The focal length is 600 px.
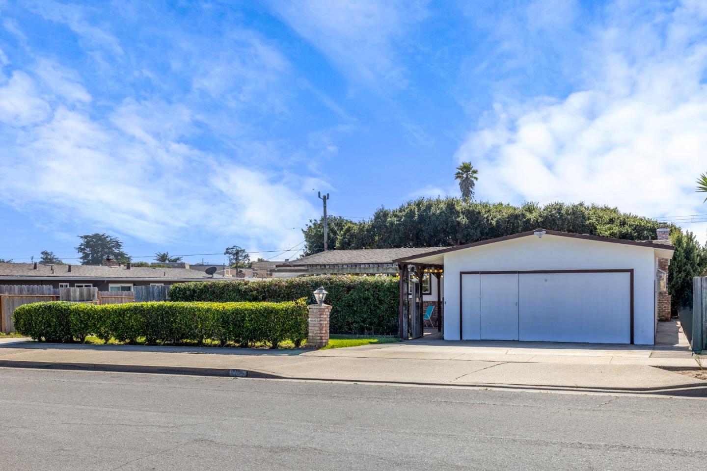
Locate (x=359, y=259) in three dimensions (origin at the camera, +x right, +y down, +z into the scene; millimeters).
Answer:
(292, 1132, 28672)

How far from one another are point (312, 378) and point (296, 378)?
0.31 meters

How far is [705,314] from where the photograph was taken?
13375 millimetres

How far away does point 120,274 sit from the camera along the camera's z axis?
109ft

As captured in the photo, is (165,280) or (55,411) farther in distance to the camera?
(165,280)

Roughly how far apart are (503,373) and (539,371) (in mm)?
754

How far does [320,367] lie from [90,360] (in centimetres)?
554

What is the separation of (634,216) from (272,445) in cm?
4095

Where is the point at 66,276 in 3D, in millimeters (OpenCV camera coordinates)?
(-13896, 2009, 29203)

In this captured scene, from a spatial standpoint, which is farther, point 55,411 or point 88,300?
point 88,300

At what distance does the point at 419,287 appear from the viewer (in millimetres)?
20141

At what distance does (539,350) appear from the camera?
15.1 metres

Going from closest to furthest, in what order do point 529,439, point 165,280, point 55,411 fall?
point 529,439
point 55,411
point 165,280

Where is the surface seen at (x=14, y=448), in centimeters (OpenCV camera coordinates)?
(-355, 223, 631)

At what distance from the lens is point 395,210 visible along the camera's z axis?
49000mm

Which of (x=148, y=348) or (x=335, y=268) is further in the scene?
(x=335, y=268)

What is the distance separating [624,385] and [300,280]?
13.1 meters

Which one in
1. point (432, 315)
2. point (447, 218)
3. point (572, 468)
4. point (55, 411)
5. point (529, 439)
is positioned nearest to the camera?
point (572, 468)

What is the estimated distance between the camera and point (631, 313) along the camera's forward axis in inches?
667

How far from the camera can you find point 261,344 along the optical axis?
16438 millimetres

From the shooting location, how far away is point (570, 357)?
43.5ft

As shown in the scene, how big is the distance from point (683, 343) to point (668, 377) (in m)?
7.78

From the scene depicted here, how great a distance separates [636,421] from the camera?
737 centimetres
